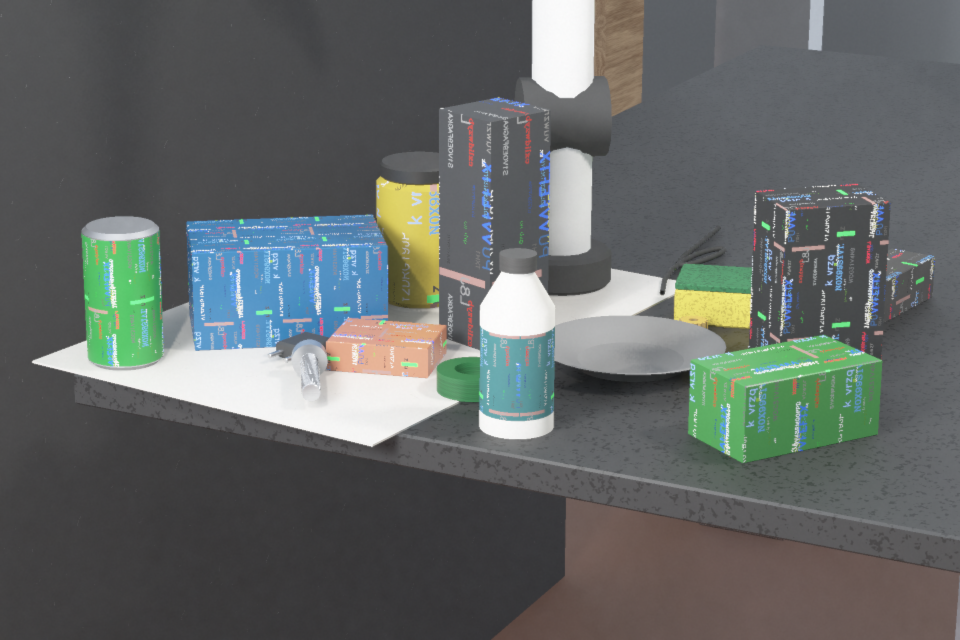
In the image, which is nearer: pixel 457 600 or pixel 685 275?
pixel 685 275

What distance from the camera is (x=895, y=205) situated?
8.378 ft

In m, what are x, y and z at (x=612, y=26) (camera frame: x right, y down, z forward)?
(0.280, -0.621, 4.912)

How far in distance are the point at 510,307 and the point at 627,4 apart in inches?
127.06

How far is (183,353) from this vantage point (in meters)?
2.046

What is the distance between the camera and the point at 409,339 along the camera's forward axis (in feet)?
6.565

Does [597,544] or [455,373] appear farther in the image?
[597,544]

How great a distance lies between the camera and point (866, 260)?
1.940 metres

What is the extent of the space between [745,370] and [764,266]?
0.167 metres

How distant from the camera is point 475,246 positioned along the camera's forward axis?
2.033 m

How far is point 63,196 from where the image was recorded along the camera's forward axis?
2465 mm

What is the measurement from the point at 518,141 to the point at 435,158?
17.9cm

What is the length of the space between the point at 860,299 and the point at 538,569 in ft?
6.138

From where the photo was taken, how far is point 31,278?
2.435 m

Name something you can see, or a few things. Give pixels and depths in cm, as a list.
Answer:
- plate (633, 346): 205.9 cm

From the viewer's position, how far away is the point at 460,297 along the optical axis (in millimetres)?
2062

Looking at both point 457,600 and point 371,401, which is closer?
point 371,401

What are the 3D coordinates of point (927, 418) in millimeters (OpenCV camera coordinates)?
(367, 81, 1902)
